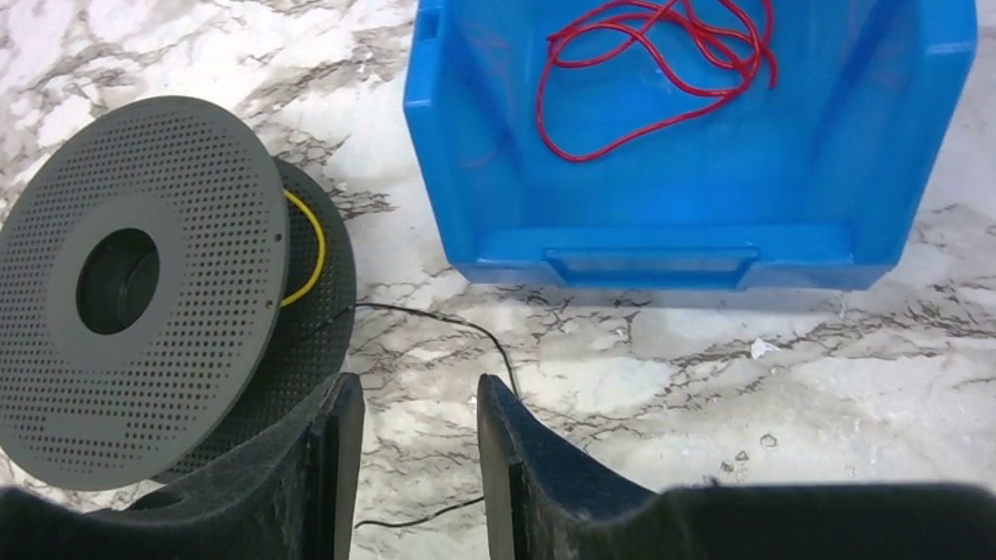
If the black perforated spool @ (x=305, y=356) drifted to the right in the image, would it gain clearance from the grey perforated spool @ (x=136, y=272)?
yes
Tapping the black perforated spool @ (x=305, y=356) on its left side as the camera sees it: will that move the black perforated spool @ (x=305, y=356) away from the grey perforated spool @ (x=136, y=272)?
yes
Should the camera pan left to bring the blue bin @ (x=760, y=197) to the centre of the shot?
no
Someone sees this photo directly on a screen. Which half, left or right, should they look at to find the part of the blue bin @ (x=760, y=197)?
right
